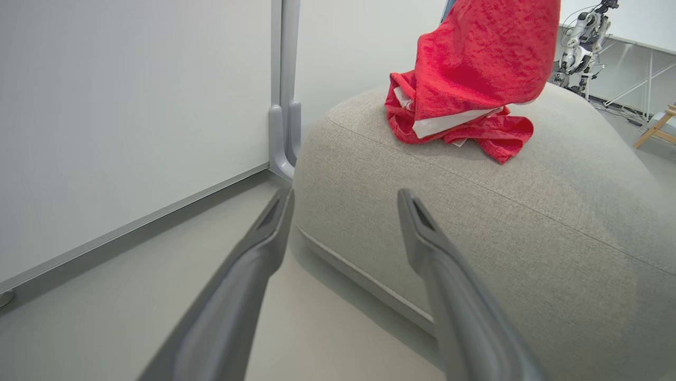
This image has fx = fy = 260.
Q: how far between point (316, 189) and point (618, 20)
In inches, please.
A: 149.2 in
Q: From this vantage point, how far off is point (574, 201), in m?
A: 0.286 m
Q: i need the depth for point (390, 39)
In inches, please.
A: 37.1 in
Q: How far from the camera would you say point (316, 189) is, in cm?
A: 42.1 cm
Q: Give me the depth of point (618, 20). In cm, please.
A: 239.3 cm
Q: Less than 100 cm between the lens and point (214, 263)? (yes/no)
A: yes
